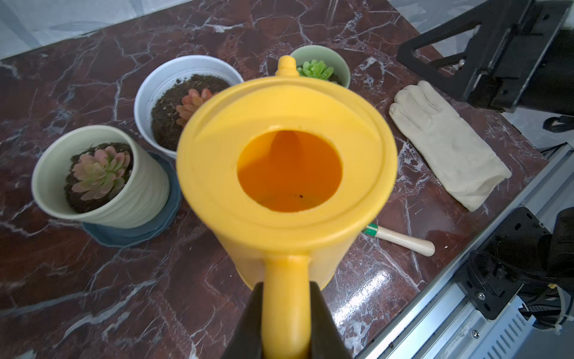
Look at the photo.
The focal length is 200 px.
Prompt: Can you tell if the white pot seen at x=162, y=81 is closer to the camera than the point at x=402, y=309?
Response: yep

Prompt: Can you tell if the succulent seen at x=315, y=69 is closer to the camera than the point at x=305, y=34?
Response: yep

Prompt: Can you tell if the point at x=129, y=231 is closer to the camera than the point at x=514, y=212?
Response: yep

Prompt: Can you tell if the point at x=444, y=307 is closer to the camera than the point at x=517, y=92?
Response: nope

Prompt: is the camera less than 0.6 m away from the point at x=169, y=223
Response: yep

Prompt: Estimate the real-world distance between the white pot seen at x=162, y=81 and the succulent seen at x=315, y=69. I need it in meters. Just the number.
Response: 0.211

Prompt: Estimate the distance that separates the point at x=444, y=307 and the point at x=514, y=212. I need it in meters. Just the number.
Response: 0.221

